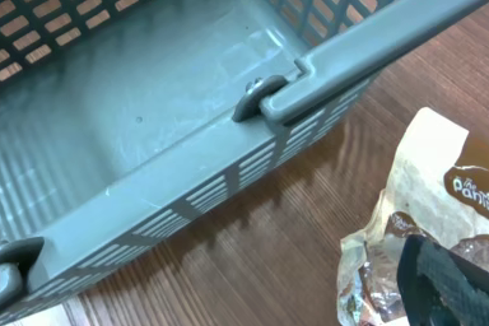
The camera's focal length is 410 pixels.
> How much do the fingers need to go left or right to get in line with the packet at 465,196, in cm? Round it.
Right: 22 cm
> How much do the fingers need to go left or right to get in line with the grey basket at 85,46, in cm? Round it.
Left: 12 cm
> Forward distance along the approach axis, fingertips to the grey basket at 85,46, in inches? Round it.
14 in
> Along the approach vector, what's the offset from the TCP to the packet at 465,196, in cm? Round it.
20 cm
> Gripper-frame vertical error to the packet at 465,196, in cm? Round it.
Down: 13 cm
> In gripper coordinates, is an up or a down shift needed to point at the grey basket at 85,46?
Down
